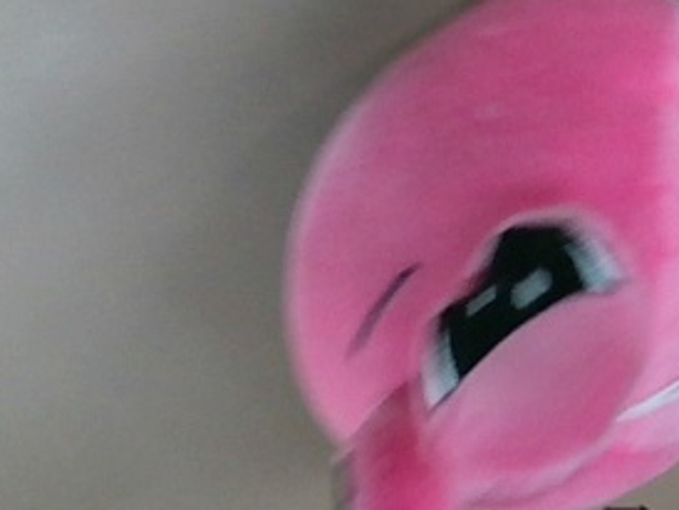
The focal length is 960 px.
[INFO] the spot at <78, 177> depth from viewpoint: 0.415 m.
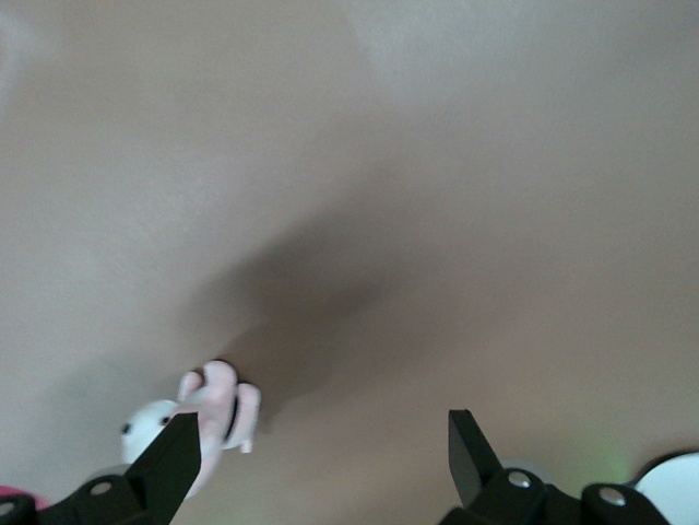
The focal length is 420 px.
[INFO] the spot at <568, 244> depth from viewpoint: 0.468 m.
